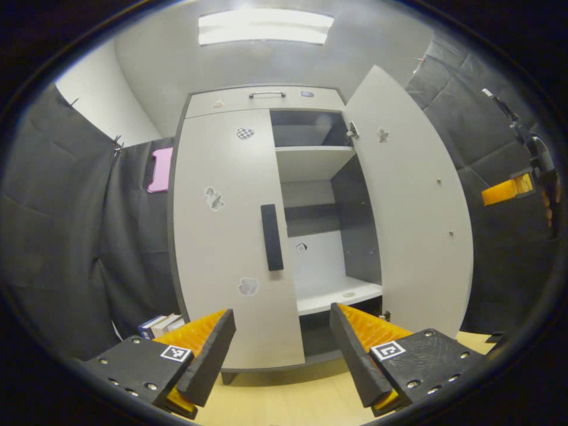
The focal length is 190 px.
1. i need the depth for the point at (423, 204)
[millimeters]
305
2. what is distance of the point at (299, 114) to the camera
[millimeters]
559
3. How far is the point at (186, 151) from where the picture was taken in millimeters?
451
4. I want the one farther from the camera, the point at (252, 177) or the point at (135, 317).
point at (135, 317)
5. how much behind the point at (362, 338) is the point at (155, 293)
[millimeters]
726
